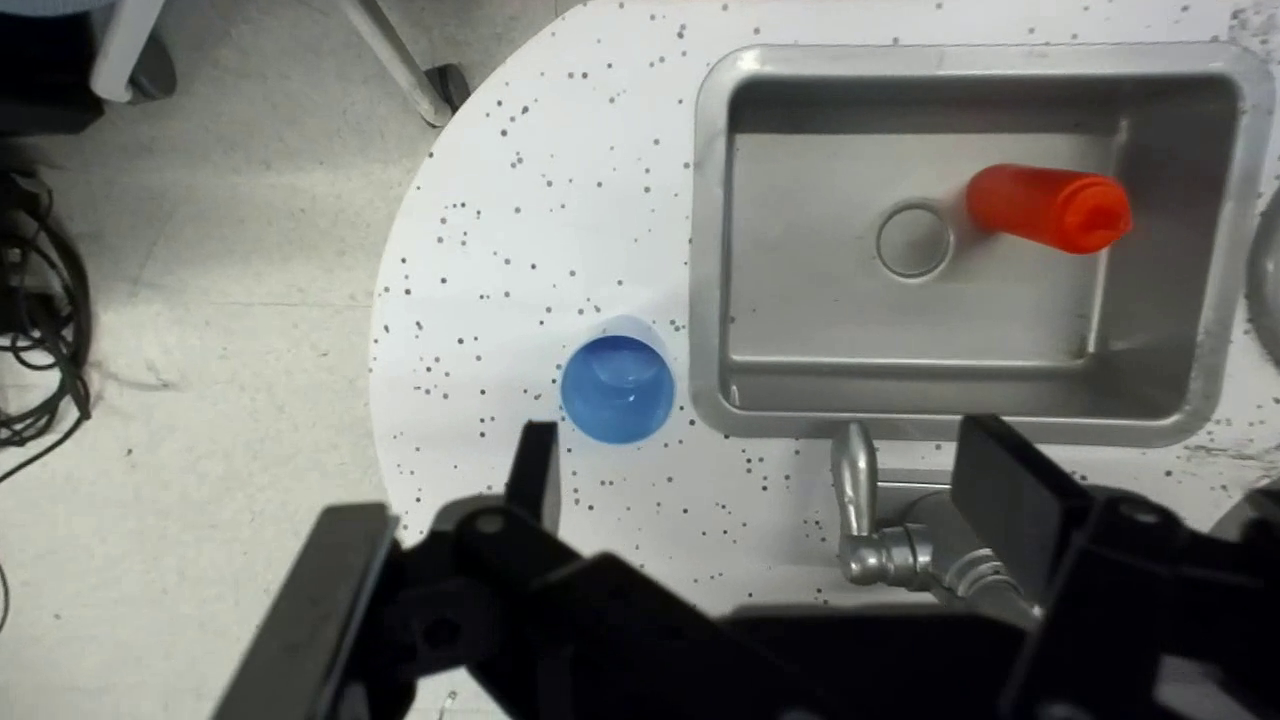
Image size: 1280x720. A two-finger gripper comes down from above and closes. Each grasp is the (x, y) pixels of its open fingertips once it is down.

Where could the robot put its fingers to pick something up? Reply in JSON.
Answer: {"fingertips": [[974, 243], [1131, 165]]}

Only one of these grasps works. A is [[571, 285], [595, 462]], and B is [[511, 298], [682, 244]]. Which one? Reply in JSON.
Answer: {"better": "A", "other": "misses"}

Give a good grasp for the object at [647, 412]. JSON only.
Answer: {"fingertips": [[552, 345], [695, 403]]}

